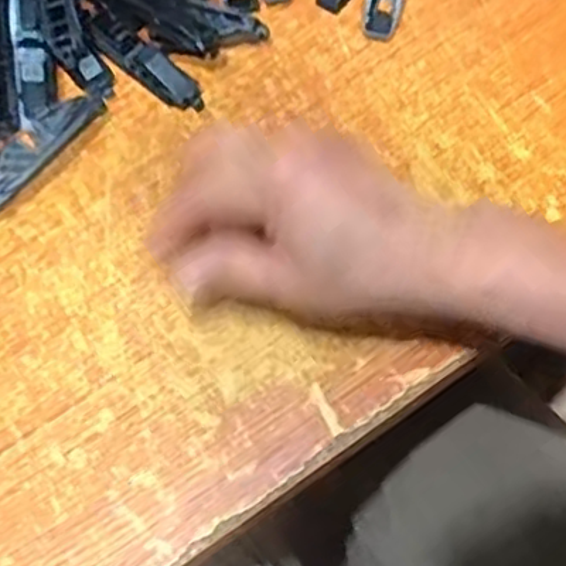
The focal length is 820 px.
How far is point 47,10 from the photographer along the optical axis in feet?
1.436

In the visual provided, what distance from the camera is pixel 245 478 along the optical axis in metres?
0.366

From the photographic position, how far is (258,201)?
1.058 ft

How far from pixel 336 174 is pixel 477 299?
0.243 ft

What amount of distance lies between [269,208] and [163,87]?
14.9 centimetres

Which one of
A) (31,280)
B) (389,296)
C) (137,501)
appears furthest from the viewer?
(31,280)

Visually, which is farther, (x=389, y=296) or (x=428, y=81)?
(x=428, y=81)

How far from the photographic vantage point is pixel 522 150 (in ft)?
1.374

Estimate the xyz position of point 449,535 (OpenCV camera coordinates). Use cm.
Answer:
(9.7, 14.8, 46.5)

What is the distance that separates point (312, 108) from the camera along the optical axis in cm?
43.8

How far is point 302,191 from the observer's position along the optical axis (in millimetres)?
320

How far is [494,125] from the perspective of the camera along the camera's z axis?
0.425 m

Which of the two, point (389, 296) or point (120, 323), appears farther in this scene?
point (120, 323)

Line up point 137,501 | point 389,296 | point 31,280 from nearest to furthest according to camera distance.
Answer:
point 389,296 < point 137,501 < point 31,280

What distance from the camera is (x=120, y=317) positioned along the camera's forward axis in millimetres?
401

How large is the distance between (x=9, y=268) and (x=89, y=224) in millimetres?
44

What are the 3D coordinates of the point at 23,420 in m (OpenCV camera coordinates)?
(-0.119, 0.064, 0.386)

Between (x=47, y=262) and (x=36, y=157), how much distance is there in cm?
5.2

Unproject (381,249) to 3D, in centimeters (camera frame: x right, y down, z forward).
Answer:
(3.9, -1.3, 32.3)

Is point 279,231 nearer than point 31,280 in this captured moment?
Yes

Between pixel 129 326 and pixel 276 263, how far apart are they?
0.099 metres

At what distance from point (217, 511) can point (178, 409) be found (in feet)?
0.166

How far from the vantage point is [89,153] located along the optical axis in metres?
0.438
